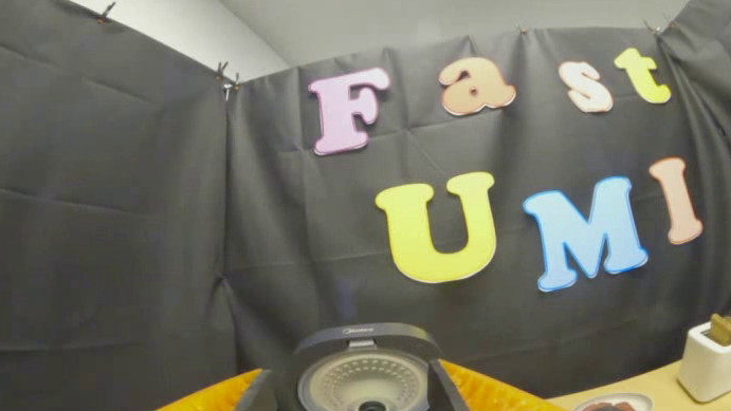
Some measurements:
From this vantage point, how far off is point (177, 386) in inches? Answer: 28.8 inches
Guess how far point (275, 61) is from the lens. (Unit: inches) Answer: 118.8 inches
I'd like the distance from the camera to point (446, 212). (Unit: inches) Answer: 38.6 inches
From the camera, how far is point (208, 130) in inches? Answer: 47.8 inches
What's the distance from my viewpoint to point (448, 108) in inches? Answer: 43.2 inches
